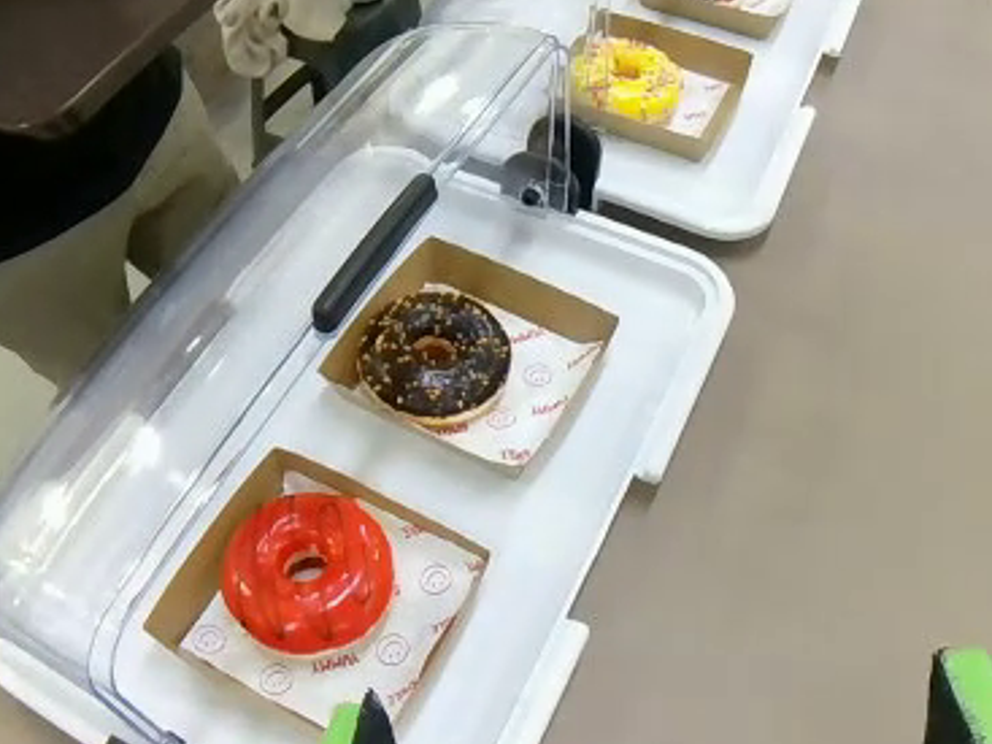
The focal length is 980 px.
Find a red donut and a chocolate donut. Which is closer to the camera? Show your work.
Red donut: at (309, 569), depth ≈ 52.5 cm
Chocolate donut: at (433, 355), depth ≈ 58.7 cm
Depths: 52.5 < 58.7
Closer to the camera: red donut
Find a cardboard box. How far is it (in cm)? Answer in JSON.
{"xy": [698, 55], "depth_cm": 80.1}
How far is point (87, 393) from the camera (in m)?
0.394
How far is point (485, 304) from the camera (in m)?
0.637
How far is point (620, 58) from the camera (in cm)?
76.6
